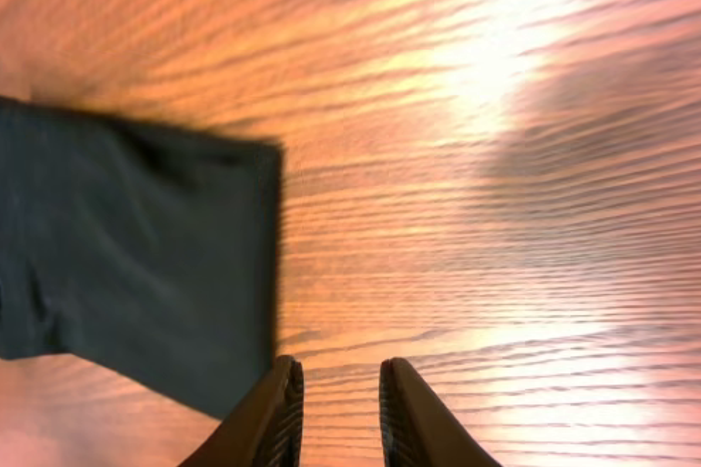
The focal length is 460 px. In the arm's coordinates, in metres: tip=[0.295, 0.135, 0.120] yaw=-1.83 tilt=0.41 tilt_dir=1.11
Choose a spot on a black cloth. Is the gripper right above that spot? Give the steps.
Black cloth: at (83, 222)
Where the gripper would land: (453, 200)
Error right in the picture ≈ -0.245 m
Error up in the picture ≈ -0.050 m
Picture right, in the arm's axes = (cos(yaw), sin(yaw)) = (cos(-1.83), sin(-1.83)) = (-0.256, -0.967)
Picture up, in the arm's axes = (-sin(yaw), cos(yaw)) = (0.967, -0.256)
Move = error right * picture right + error up * picture up = -0.245 * (-0.256, -0.967) + (-0.050) * (0.967, -0.256) = (0.014, 0.250) m
New position = tip + move = (0.295, 0.135) + (0.014, 0.250) = (0.309, 0.385) m
Length of the move = sqrt(0.014^2 + 0.250^2) = 0.250 m
Lined up (within 0.02 m)? 0.250 >= 0.02, so no
